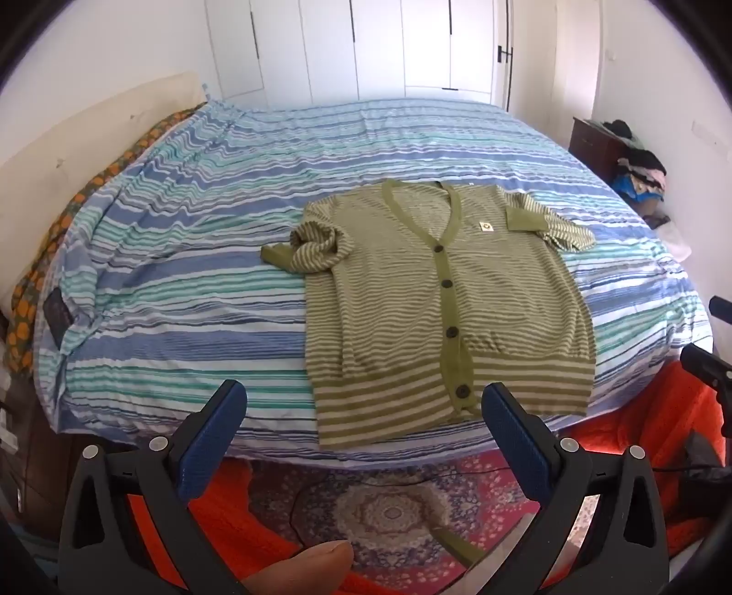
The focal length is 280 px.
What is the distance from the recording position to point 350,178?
2.206ft

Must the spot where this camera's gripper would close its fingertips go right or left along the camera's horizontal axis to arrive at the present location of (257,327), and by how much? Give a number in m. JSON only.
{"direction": "left", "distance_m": 0.149}

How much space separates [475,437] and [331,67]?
2.549 metres

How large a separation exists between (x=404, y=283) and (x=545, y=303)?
222mm

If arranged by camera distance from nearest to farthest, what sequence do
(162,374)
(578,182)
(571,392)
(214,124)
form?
(571,392)
(162,374)
(578,182)
(214,124)

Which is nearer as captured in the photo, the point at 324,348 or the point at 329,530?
the point at 324,348

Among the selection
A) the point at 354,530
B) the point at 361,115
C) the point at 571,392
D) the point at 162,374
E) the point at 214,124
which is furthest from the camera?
the point at 361,115

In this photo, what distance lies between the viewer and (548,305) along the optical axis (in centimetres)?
36.0

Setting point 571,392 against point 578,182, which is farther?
point 578,182

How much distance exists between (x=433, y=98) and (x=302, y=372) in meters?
1.785

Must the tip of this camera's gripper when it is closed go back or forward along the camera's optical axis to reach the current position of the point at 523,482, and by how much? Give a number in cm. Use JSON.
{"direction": "back", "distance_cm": 6.2}

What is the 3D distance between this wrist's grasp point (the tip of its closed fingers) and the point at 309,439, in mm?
217

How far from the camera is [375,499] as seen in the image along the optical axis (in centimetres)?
60.5

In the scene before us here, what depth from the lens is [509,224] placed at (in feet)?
1.641

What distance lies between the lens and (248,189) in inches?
27.37

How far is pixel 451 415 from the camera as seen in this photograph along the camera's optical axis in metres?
0.285

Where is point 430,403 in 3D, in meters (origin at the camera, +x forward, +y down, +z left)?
(0.298, 0.114, -0.077)

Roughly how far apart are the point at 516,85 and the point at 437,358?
3.152 m

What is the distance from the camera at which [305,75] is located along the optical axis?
5.737ft

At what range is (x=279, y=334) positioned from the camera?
0.370 meters

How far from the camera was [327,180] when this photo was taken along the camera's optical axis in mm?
678

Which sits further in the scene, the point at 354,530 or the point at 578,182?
the point at 578,182

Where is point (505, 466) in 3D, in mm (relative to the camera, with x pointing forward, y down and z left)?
(615, 456, -397)

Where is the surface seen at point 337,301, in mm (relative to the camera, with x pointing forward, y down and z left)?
(400, -1, 36)

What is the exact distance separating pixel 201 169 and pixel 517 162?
104.3 cm

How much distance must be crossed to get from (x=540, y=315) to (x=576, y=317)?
0.205 ft

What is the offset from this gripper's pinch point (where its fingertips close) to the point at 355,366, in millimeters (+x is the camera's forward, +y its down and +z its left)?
(199, 41, 9)
